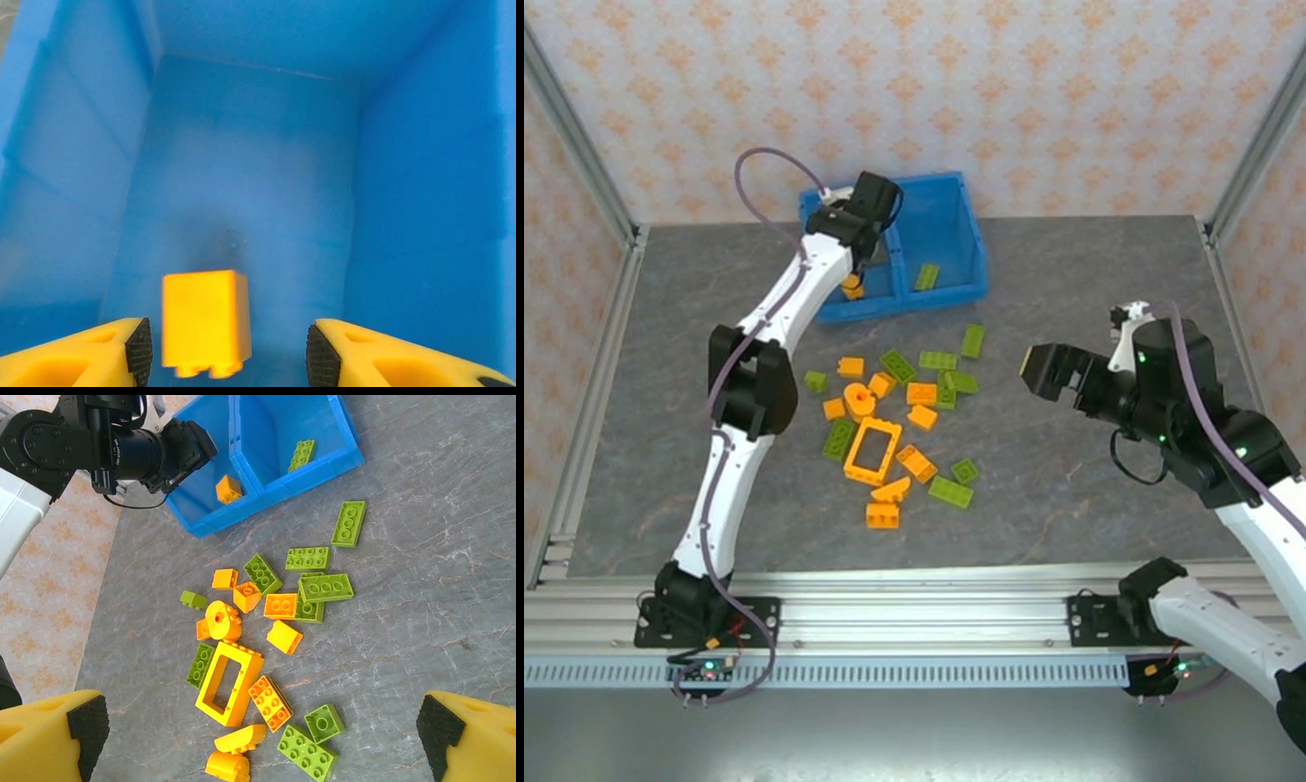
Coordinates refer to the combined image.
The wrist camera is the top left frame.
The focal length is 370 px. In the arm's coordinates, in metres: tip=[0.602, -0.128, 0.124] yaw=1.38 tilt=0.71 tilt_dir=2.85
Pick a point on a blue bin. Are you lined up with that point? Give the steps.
Blue bin: pixel (427, 161)
Spot straight below the gripper: (218, 318)
Error right in the image ≈ 0.081 m
Error up in the image ≈ 0.060 m
Image right, in the arm's axes = (cos(yaw), sin(yaw)) = (cos(1.38), sin(1.38)) = (0.190, 0.982)
Image up, in the arm's axes = (-sin(yaw), cos(yaw)) = (-0.982, 0.190)
Move = error right * image right + error up * image up = 0.081 * (0.190, 0.982) + 0.060 * (-0.982, 0.190) = (-0.044, 0.091) m
Target = tip + move = (0.602, -0.128) + (-0.044, 0.091) = (0.558, -0.037) m
Length of the move = sqrt((-0.044)^2 + 0.091^2) = 0.101 m
Lined up (within 0.02 m)? 0.101 >= 0.02, so no
